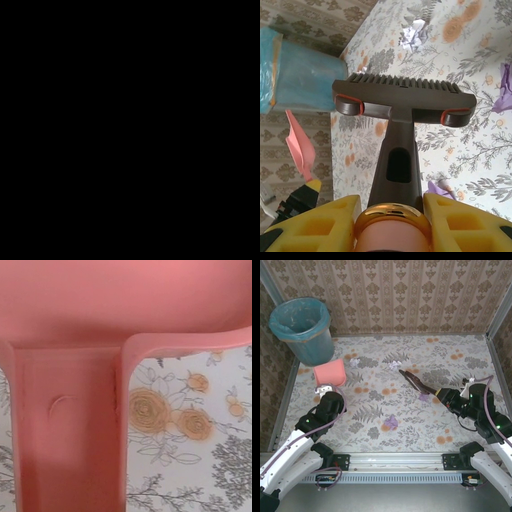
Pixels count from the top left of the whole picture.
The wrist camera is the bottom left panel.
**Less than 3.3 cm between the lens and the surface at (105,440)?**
No.

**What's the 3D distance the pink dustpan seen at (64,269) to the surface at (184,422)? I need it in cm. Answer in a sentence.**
The 3D distance between the pink dustpan seen at (64,269) and the surface at (184,422) comes to 20.2 cm.

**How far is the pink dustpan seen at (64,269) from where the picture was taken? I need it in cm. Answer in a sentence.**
The camera sees the pink dustpan seen at (64,269) at a depth of 11.2 cm.

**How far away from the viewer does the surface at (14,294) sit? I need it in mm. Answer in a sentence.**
Seen from the camera, the surface at (14,294) lies at a depth of 109 mm.

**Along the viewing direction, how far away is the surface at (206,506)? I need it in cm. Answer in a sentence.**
Relative to the camera, the surface at (206,506) sits at a depth of 26.4 cm.

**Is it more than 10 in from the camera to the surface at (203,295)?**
No.

